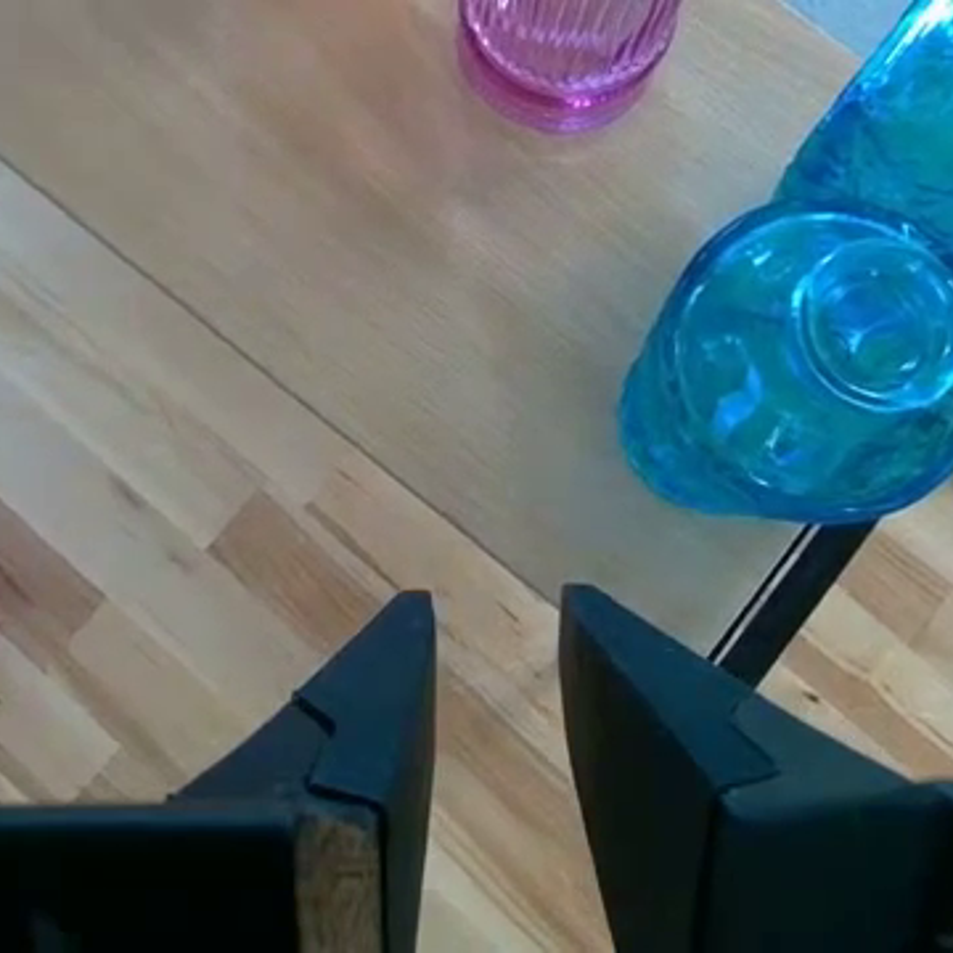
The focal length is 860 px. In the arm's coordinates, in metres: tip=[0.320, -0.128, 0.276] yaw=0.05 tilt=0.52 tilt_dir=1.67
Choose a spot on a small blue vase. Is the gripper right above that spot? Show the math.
Small blue vase: at (808, 387)
Going straight down, the gripper lands at: (456, 613)
Offset right in the image ≈ 0.062 m
Offset up in the image ≈ 0.043 m
Image right, in the arm's axes = (cos(yaw), sin(yaw)) = (cos(0.05), sin(0.05)) = (0.999, 0.050)
Image up, in the arm's axes = (-sin(yaw), cos(yaw)) = (-0.050, 0.999)
Move = offset right × image right + offset up × image up = 0.062 × (0.999, 0.050) + 0.043 × (-0.050, 0.999) = (0.060, 0.046) m
Target = tip + move = (0.320, -0.128) + (0.060, 0.046) = (0.380, -0.082) m
Distance to move = √(0.060² + 0.046²) = 0.076 m
Lined up (within 0.02 m)? 0.076 ≥ 0.02, so no
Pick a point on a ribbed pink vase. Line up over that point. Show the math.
Ribbed pink vase: at (554, 54)
Going straight down, the gripper lands at: (456, 613)
Offset right in the image ≈ 0.025 m
Offset up in the image ≈ 0.155 m
Image right, in the arm's axes = (cos(yaw), sin(yaw)) = (cos(0.05), sin(0.05)) = (0.999, 0.050)
Image up, in the arm's axes = (-sin(yaw), cos(yaw)) = (-0.050, 0.999)
Move = offset right × image right + offset up × image up = 0.025 × (0.999, 0.050) + 0.155 × (-0.050, 0.999) = (0.017, 0.156) m
Target = tip + move = (0.320, -0.128) + (0.017, 0.156) = (0.337, 0.028) m
Distance to move = √(0.017² + 0.156²) = 0.157 m
Lined up before moving (within 0.02 m)? 0.157 ≥ 0.02, so no
